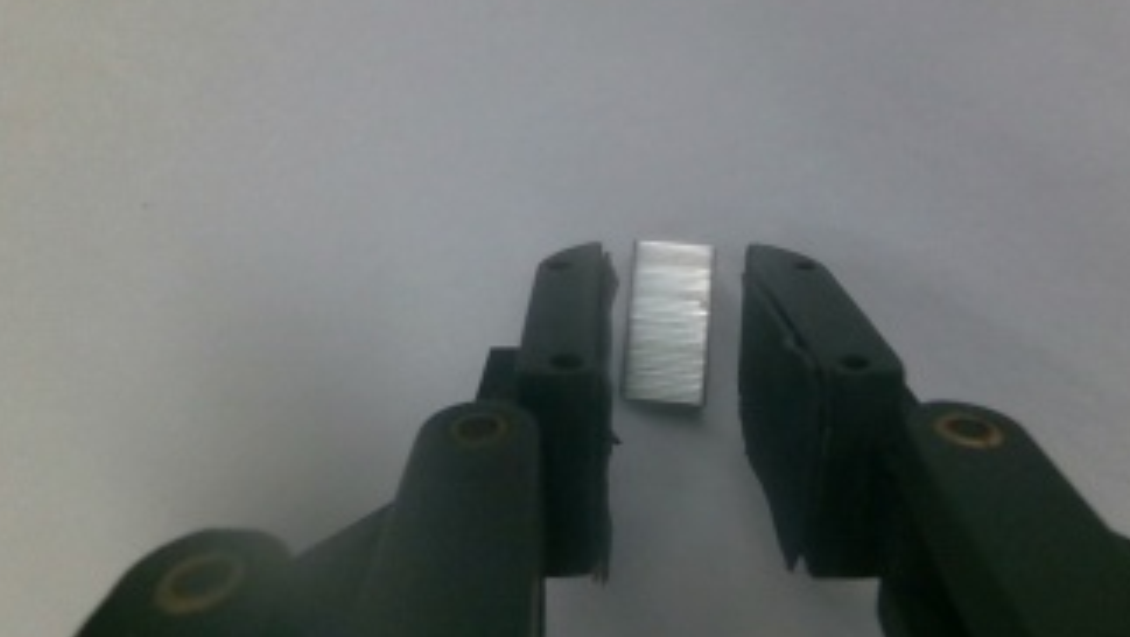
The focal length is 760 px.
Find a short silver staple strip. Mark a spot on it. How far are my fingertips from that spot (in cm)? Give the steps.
Where the fingertips would meet: at (667, 302), depth ≈ 11.2 cm
Short silver staple strip: at (669, 320), depth ≈ 12.2 cm
Ahead = object depth − fingertip depth = 12.2 − 11.2 = 1.0 cm
Right of the fingertips ≈ 0.1 cm
Down from the fingertips ≈ 0.4 cm
Total distance = √(ahead² + right² + down²) = √(1.0² + 0.1² + 0.4²) = 1.1 cm
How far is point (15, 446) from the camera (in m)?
0.12
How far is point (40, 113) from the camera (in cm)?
14.0
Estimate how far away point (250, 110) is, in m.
0.14
